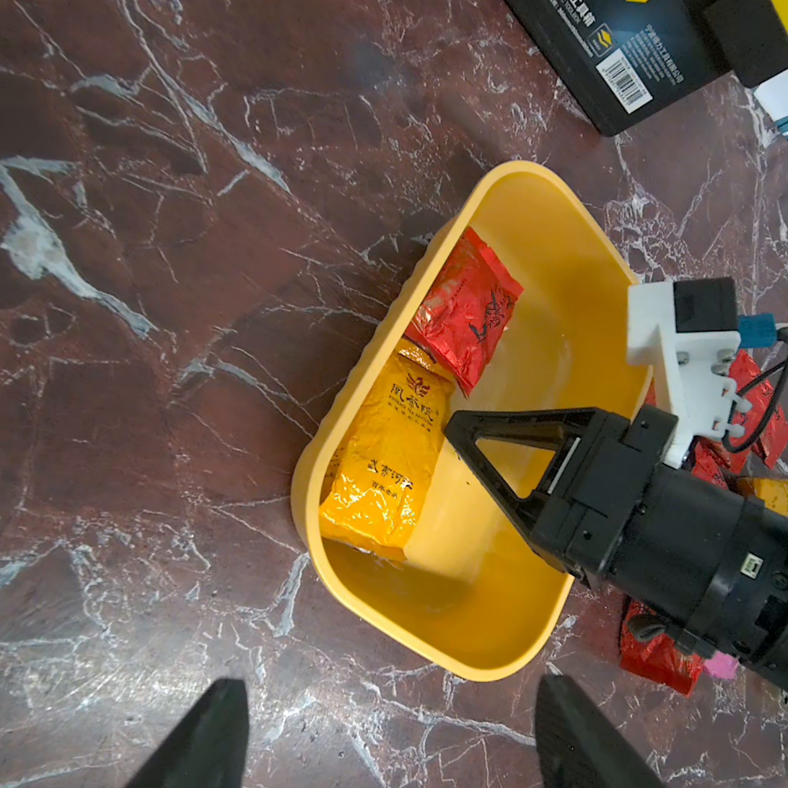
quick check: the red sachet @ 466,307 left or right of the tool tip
Right
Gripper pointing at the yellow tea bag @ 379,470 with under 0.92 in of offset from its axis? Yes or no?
No
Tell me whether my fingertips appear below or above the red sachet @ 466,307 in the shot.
Below
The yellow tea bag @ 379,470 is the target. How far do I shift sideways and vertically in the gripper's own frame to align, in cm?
Left 0.5 cm and down 4.1 cm
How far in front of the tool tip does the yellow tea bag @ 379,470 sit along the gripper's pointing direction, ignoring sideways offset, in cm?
Roughly 14.3 cm
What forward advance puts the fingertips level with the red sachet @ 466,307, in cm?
Roughly 21.6 cm
